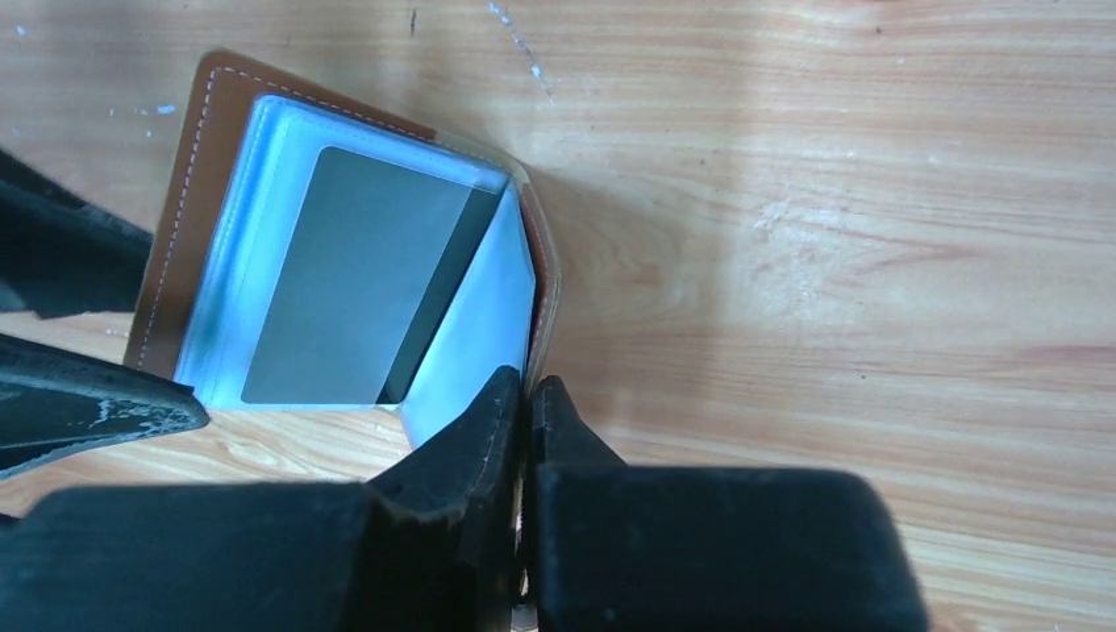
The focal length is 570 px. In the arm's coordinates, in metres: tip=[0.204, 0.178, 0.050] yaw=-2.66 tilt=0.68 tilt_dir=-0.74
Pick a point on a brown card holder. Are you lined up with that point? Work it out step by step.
Brown card holder: at (234, 79)
Going straight down, the gripper lands at: (566, 341)
Gap right in the image ≈ -0.056 m
Gap up in the image ≈ 0.073 m
Image right, in the arm's axes = (cos(yaw), sin(yaw)) = (cos(-2.66), sin(-2.66)) = (-0.886, -0.463)
Image up, in the arm's axes = (-sin(yaw), cos(yaw)) = (0.463, -0.886)
Move = gap right × image right + gap up × image up = -0.056 × (-0.886, -0.463) + 0.073 × (0.463, -0.886) = (0.083, -0.039) m
Goal = tip + move = (0.204, 0.178) + (0.083, -0.039) = (0.287, 0.139) m
Length of the move = √(0.083² + (-0.039)²) = 0.092 m
Lined up (within 0.02 m)? 0.092 ≥ 0.02, so no
